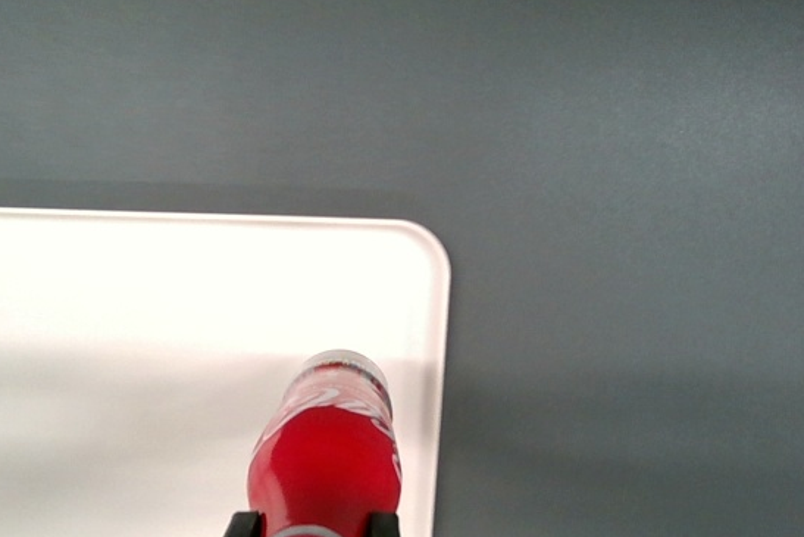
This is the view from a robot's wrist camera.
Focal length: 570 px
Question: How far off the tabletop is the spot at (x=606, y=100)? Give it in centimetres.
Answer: 0.0

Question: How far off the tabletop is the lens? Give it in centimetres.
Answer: 37.2

